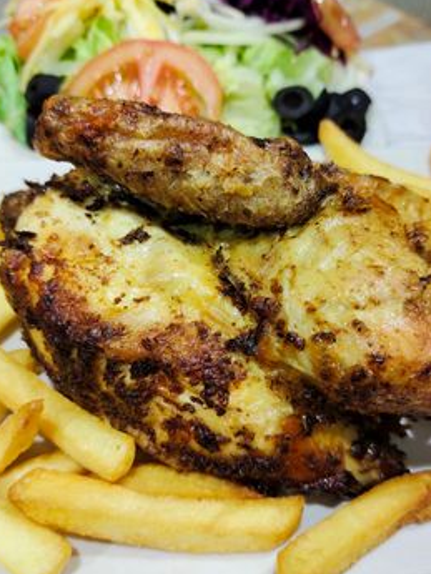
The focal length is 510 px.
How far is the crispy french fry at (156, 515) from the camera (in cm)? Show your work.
Endpoints: (11, 500), (296, 530)
True size: about 8.0 cm
Size in pixels = sqrt((296 - 11)^2 + (530 - 500)^2) = 287 px
Distance = focal length * true size / size in pixels = 510 * 8.0 / 287 = 14.2 cm
